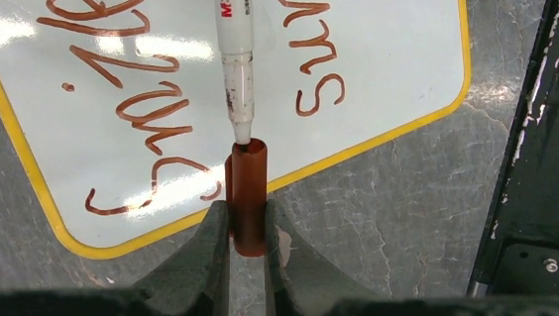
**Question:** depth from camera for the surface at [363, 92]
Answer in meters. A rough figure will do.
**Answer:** Maybe 0.27m.

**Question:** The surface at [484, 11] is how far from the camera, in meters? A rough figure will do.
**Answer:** It's about 0.31m away.

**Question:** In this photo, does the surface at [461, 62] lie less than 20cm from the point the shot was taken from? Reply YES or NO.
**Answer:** NO

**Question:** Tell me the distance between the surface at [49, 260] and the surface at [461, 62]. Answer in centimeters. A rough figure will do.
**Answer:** Around 50cm.

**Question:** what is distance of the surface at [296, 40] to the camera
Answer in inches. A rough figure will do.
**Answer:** Looks like 9in.

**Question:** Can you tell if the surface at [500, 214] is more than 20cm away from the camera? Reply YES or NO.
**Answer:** YES

